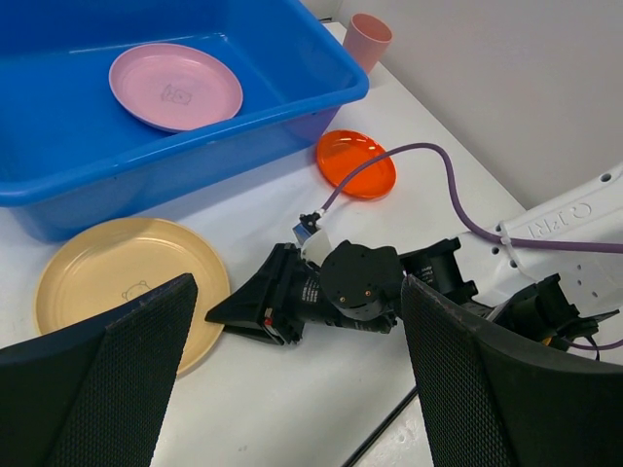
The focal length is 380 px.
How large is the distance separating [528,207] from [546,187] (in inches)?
2.35

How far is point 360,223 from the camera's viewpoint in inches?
24.30

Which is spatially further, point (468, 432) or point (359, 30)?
point (359, 30)

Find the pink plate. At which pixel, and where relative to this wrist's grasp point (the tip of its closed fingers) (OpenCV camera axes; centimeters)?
(175, 87), offset (-20.9, -25.5, 45.3)

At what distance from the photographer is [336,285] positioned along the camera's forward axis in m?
0.326

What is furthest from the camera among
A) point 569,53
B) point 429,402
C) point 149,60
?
point 569,53

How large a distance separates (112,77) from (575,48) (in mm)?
750

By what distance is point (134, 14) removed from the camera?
612mm

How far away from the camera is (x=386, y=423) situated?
464mm

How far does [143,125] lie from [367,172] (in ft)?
1.212

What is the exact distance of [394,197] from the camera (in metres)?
0.675

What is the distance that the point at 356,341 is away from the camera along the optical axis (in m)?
0.507

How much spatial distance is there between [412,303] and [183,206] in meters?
0.446

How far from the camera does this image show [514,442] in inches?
2.67

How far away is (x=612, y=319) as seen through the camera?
0.696 meters

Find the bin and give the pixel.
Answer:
(320, 92)

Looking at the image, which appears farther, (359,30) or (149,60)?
(359,30)

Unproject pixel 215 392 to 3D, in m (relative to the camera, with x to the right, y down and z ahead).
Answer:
(-0.105, 0.171, 0.417)

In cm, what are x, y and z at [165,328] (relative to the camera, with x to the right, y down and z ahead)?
(-4.6, 2.9, 12.1)

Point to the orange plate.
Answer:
(355, 163)
